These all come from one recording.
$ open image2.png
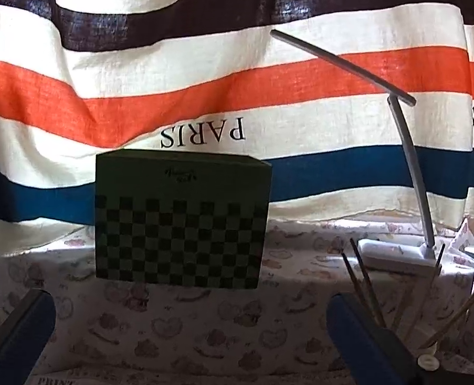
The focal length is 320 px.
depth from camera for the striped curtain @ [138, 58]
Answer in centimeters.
33.3 centimeters
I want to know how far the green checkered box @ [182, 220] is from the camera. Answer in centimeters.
30.6 centimeters
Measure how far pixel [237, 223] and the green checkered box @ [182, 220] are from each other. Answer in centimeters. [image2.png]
5.4 centimeters
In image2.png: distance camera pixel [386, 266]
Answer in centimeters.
39.9 centimeters
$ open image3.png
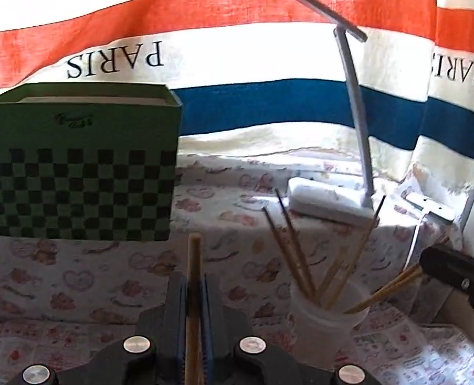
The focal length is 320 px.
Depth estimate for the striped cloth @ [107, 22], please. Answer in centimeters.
29.8 centimeters
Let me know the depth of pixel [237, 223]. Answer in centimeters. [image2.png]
31.4 centimeters
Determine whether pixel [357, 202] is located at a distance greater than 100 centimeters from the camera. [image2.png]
no
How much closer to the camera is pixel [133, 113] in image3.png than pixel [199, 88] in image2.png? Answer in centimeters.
15.4 centimeters
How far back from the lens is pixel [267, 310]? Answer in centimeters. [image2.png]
36.0 centimeters
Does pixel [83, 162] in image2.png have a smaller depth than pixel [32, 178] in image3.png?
no
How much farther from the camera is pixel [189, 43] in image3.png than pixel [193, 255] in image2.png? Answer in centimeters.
5.7 centimeters
